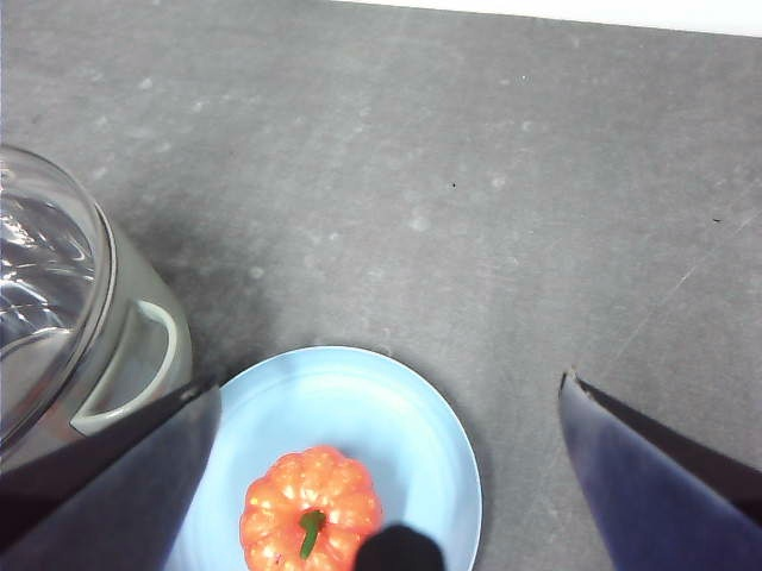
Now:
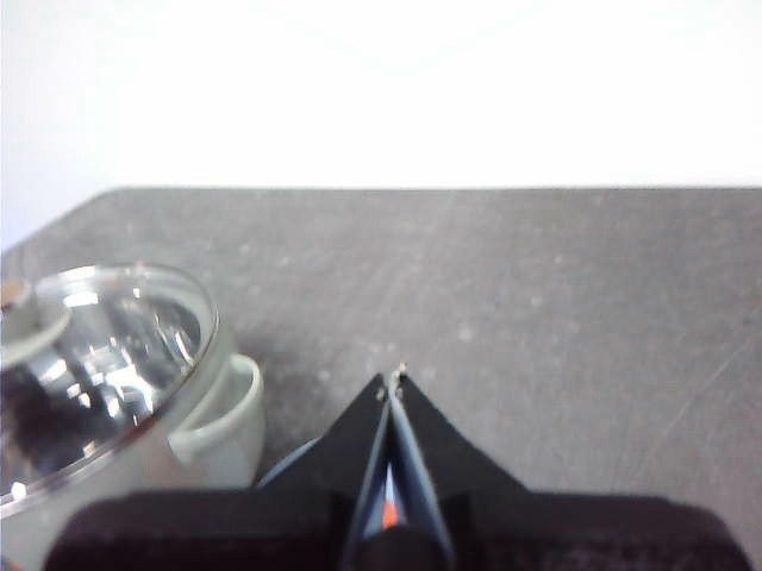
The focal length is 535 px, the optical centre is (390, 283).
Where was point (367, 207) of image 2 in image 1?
[299, 29]
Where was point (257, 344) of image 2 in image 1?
[174, 226]
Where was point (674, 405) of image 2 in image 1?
[632, 321]
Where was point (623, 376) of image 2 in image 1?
[583, 284]
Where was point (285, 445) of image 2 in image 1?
[218, 359]
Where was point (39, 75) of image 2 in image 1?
out of view
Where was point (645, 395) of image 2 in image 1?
[604, 308]
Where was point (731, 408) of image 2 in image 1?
[688, 326]
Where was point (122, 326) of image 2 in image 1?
out of view
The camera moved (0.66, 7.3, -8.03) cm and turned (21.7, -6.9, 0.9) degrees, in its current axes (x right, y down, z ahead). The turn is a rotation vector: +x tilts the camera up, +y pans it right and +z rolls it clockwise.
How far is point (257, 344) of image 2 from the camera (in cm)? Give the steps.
Same point in image 1: (174, 226)
Lens distortion: small
With the camera's turn undone = (174, 226) rotated by (-21.7, 6.9, -0.9) degrees = (241, 434)
Shift in y = 434 - 344 = 90 px
Pixels from centre = 434 - 283 = 151 px
Depth = (focal length · move down - pixels from centre · move ahead) / shift = (535 · 7.3 - 151 · (-8.03)) / 90 = (3905.5 - (-1212.53)) / 90 = 5118.03 / 90 = 56.9 cm
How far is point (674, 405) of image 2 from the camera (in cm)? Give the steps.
Same point in image 1: (632, 321)
Lens distortion: small
With the camera's turn undone = (632, 321) rotated by (-21.7, 6.9, -0.9) degrees = (750, 547)
Shift in y = 547 - 405 = 142 px
Pixels from centre = 547 - 283 = 264 px
Depth = (focal length · move down - pixels from centre · move ahead) / shift = (535 · 7.3 - 264 · (-8.03)) / 142 = (3905.5 - (-2119.92)) / 142 = 6025.42 / 142 = 42.4 cm
